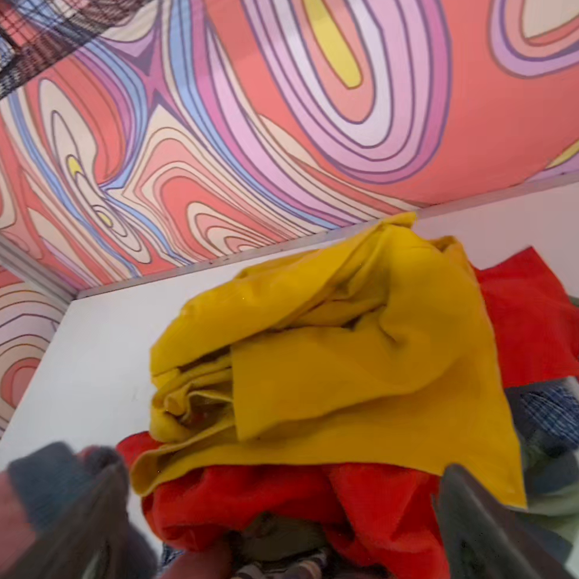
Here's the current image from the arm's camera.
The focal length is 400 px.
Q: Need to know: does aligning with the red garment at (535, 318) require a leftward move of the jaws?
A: nope
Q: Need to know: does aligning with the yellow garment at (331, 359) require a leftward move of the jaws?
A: nope
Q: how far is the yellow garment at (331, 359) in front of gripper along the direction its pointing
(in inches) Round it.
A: 5 inches
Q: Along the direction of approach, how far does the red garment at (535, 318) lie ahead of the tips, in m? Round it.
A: 0.21 metres
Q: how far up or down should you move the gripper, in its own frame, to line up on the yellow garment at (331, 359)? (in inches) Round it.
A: down 3 inches
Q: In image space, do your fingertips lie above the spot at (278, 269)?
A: nope
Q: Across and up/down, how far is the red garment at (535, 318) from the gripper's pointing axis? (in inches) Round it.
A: right 9 inches, then down 4 inches
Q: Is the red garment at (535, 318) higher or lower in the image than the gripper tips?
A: higher
